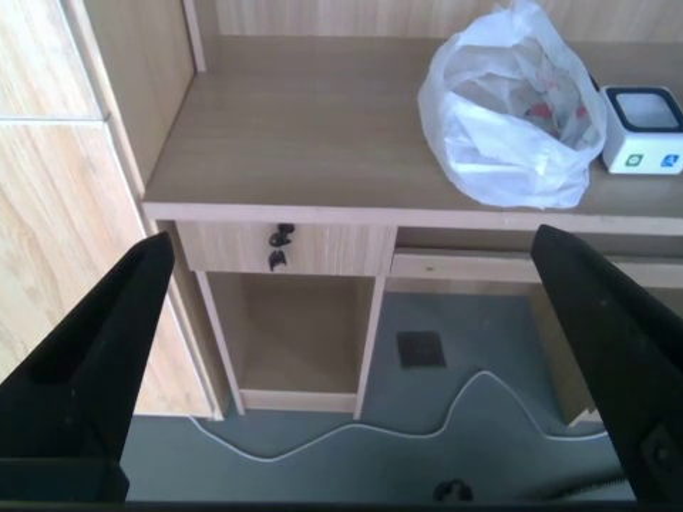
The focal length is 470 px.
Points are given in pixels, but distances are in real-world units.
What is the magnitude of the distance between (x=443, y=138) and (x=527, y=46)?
0.895 feet

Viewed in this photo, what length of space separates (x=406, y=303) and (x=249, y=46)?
28.12 inches

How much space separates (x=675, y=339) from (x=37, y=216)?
613 mm

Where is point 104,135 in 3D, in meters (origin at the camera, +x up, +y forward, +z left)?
(0.122, 0.457, 0.241)

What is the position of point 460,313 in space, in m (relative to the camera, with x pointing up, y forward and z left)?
(-0.148, 1.198, -0.295)

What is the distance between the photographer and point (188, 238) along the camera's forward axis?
581 mm

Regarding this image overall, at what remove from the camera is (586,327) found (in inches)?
4.29

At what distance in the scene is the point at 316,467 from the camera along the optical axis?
3.118 feet

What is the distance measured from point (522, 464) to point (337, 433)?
0.39m

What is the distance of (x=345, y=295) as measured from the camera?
1095 millimetres

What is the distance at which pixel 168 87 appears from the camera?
1.985 feet

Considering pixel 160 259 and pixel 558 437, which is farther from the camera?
pixel 558 437

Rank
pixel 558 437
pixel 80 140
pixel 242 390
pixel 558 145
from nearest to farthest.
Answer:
pixel 80 140 < pixel 558 145 < pixel 242 390 < pixel 558 437

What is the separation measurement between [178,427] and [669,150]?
38.39 inches

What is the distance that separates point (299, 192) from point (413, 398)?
2.207 ft

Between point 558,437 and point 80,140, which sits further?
point 558,437

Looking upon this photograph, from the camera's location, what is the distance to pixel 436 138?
53.9cm

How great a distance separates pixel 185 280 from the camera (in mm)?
675

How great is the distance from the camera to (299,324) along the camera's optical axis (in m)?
1.04

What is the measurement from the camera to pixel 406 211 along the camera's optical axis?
1.785 ft

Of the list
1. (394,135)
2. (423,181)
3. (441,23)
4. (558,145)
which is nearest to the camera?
(558,145)

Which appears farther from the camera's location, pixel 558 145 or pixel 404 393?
pixel 404 393

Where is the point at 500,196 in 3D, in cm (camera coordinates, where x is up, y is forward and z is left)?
(6.5, 53.4, -17.4)
